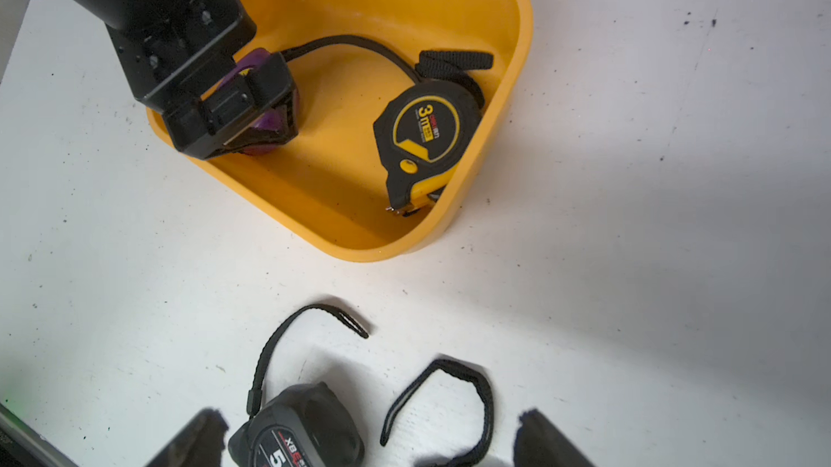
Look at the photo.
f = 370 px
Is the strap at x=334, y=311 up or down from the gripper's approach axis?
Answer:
Down
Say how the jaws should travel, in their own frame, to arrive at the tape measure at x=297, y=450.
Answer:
Left: 3.6 centimetres, down: 10.5 centimetres, forward: 6.4 centimetres
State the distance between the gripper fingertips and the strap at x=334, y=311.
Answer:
15.0 centimetres
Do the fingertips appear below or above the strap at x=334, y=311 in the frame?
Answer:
Below
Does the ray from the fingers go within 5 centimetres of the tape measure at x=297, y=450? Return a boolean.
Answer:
False
